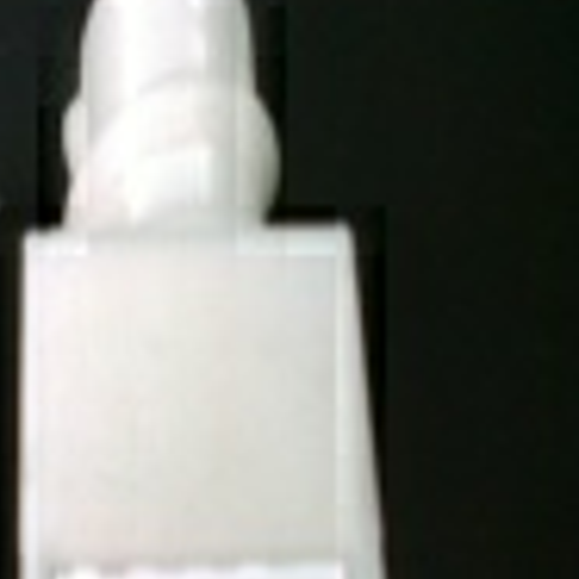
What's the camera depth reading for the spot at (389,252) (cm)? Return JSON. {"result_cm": 13.4}
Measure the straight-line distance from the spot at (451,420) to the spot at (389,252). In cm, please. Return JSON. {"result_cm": 1.5}
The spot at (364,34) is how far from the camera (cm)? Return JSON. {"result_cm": 14.5}
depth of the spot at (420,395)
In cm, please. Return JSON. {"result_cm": 12.7}
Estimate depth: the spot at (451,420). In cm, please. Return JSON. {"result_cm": 12.7}
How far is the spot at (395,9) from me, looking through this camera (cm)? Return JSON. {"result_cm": 14.8}
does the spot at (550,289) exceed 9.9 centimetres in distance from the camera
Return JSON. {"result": true}
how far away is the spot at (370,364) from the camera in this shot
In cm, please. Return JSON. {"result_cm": 12.7}
